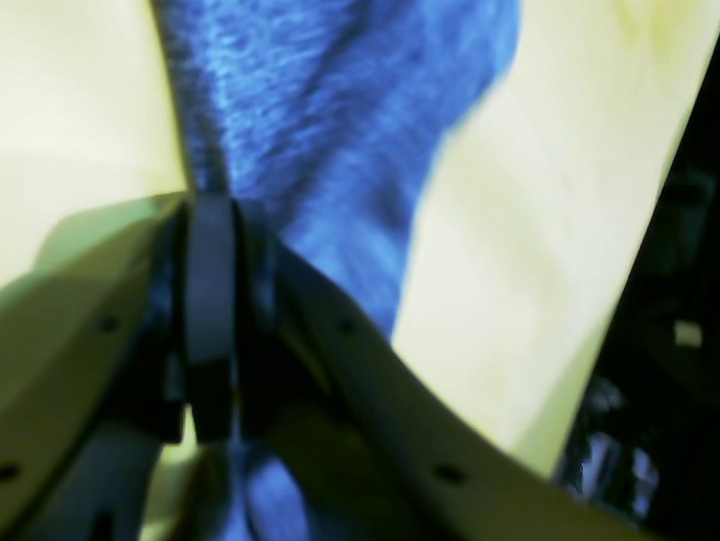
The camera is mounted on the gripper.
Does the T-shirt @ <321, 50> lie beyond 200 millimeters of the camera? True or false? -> false
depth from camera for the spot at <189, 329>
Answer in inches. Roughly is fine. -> 4
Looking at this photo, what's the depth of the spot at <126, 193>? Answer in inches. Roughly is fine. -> 5
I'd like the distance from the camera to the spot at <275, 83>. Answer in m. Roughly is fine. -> 0.14
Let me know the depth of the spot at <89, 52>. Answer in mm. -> 109
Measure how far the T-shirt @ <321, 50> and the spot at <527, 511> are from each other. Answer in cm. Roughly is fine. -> 12
